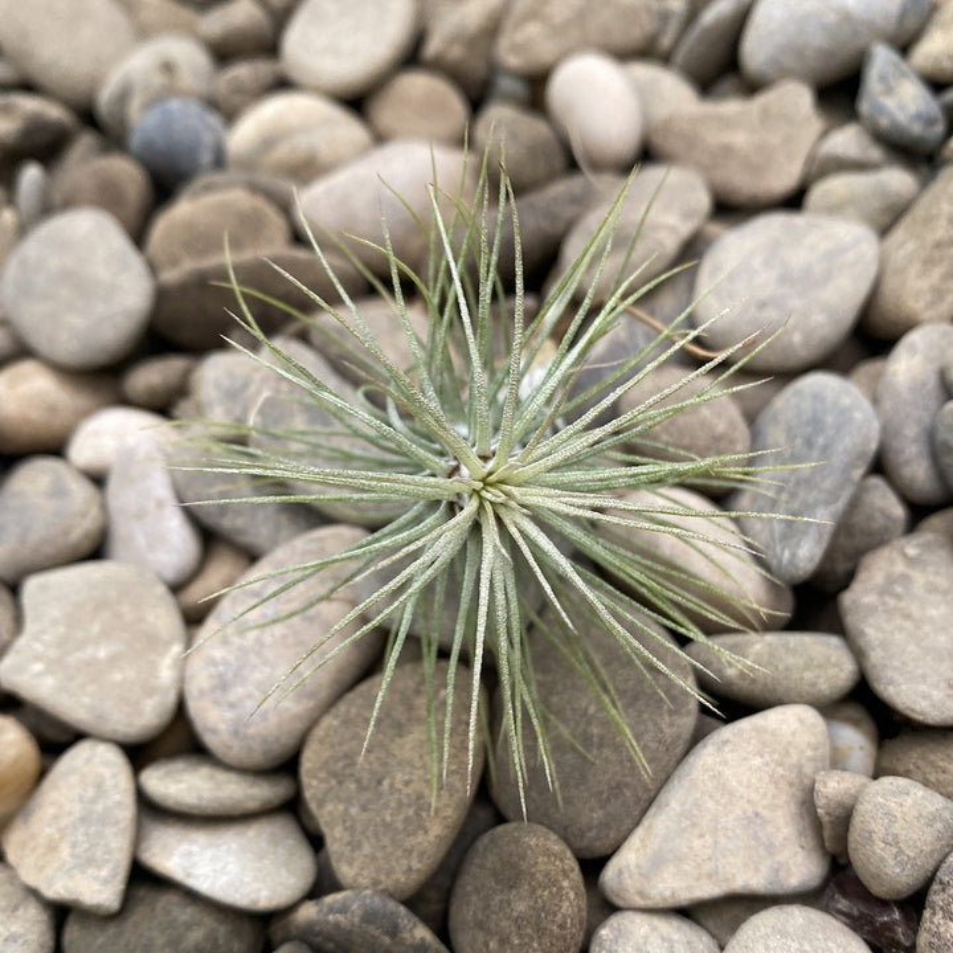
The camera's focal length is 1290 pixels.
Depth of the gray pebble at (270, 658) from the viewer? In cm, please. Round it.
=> 23 centimeters
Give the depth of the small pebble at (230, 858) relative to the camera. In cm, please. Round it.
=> 22 centimeters
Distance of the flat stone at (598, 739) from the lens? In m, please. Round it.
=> 0.22 meters
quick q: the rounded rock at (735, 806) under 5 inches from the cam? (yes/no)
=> No
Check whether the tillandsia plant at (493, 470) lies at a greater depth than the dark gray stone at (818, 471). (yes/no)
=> No
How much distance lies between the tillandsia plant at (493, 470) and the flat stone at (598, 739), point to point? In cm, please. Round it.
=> 5 centimeters
